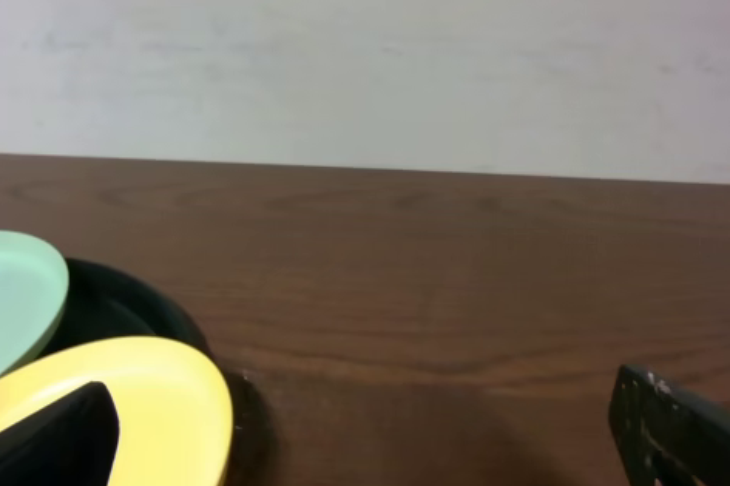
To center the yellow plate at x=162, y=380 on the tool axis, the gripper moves 0.11 m left and 0.12 m down.
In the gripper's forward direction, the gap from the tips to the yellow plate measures 0.15 m.
